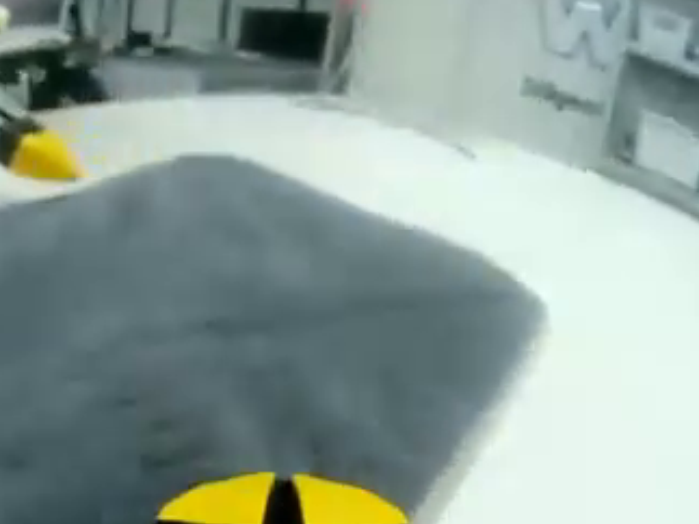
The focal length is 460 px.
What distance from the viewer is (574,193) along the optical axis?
2.280 ft

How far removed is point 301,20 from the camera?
10.020 ft

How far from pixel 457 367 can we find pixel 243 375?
95 mm

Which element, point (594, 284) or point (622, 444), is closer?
point (622, 444)

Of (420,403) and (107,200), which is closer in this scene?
(420,403)

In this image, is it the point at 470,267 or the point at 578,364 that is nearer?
the point at 578,364

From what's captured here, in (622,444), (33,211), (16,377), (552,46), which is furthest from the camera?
(552,46)

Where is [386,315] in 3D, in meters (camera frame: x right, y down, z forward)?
(0.019, 0.026, 0.228)

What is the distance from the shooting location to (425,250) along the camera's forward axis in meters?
0.31

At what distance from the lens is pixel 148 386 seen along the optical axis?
15.2 centimetres

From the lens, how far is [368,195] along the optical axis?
447mm

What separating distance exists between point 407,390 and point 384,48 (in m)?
2.84

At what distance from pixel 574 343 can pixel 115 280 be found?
270 millimetres

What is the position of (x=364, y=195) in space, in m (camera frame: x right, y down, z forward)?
(0.016, -0.064, 0.445)

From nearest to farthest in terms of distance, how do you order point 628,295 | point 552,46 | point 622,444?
point 622,444 < point 628,295 < point 552,46

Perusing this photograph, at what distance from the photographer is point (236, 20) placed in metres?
3.98

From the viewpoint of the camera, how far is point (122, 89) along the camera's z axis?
8.130 feet

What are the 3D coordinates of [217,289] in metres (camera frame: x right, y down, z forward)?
(-0.064, 0.013, 0.219)

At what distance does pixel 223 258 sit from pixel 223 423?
0.396 ft

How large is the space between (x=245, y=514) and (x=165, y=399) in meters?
0.08

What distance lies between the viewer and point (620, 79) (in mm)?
1645

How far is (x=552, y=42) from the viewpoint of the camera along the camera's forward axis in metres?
2.28

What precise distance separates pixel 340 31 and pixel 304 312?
2881 millimetres
